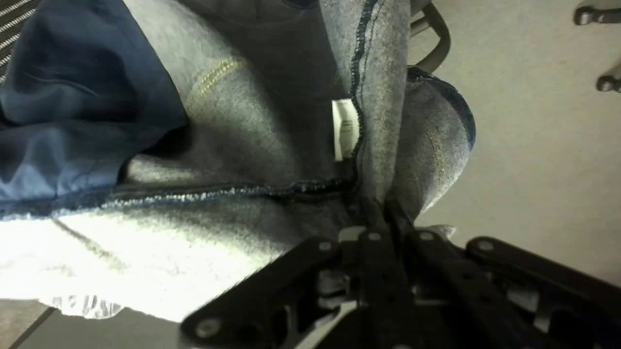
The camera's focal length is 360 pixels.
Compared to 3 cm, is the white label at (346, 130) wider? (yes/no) no
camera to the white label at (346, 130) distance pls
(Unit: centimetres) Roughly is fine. 17 cm
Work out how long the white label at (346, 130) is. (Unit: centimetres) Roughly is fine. 3 cm
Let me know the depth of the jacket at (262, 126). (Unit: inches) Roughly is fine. 7 in
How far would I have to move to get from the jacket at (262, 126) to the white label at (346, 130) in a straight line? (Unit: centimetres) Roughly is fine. 4 cm
